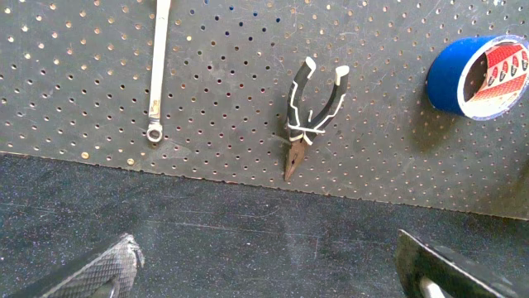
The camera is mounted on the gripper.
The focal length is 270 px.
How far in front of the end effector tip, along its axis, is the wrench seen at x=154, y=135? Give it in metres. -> 0.22 metres
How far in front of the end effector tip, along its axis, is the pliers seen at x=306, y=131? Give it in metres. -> 0.23 metres
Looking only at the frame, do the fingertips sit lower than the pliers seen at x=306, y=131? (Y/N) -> Y
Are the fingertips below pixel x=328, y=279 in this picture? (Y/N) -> N
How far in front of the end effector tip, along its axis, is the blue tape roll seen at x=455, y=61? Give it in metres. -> 0.27 metres
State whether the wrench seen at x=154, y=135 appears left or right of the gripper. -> left
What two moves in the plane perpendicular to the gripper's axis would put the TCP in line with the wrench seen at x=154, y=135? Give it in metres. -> 0.14 metres left, 0.06 metres down
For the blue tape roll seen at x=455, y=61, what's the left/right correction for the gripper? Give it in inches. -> 8 inches right
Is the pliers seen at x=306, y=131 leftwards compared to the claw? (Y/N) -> N
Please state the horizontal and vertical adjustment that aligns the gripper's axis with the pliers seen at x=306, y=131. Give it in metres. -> 0.04 metres right, 0.05 metres down
